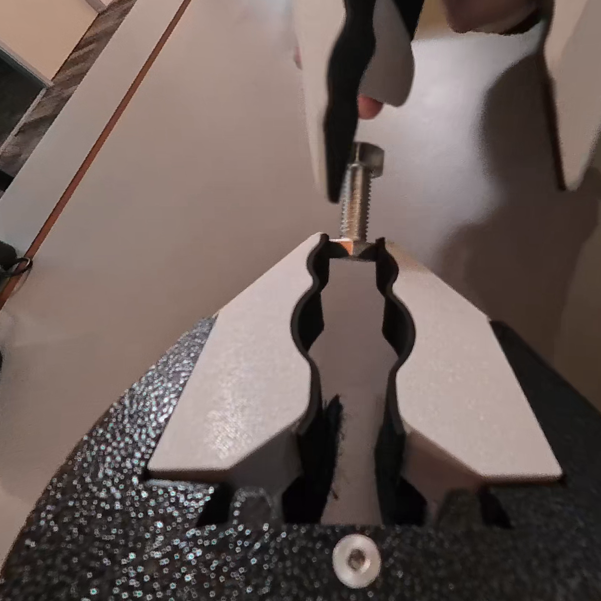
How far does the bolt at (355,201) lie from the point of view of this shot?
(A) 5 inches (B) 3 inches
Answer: (A) 5 inches
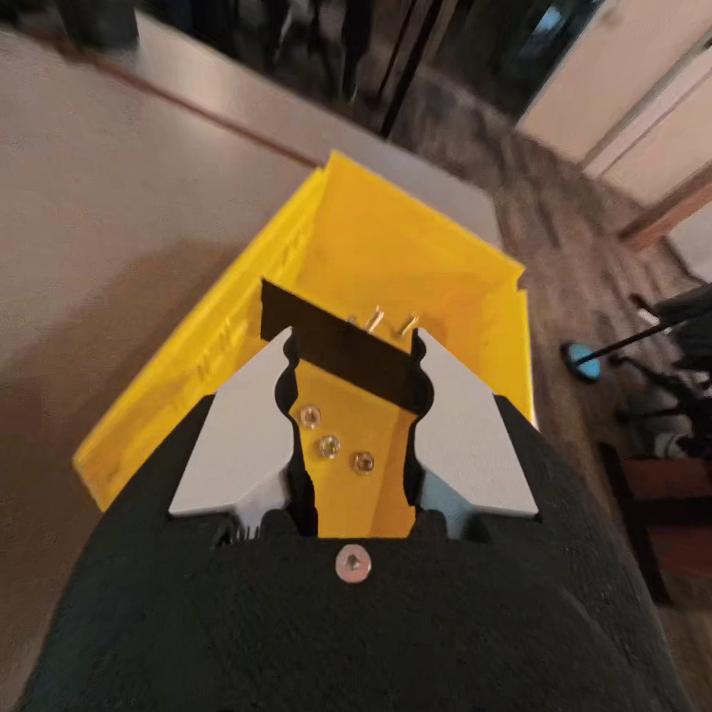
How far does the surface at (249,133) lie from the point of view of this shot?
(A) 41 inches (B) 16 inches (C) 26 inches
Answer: (B) 16 inches
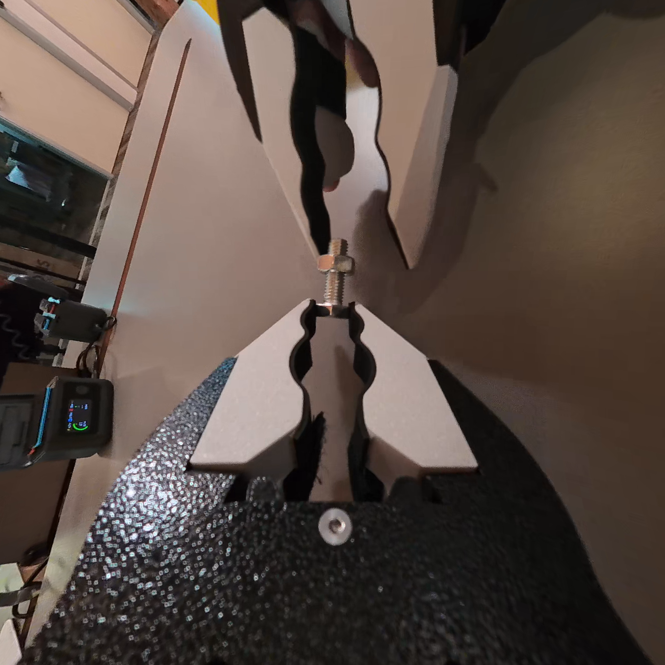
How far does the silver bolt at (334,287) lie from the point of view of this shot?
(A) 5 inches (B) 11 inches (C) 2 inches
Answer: (A) 5 inches
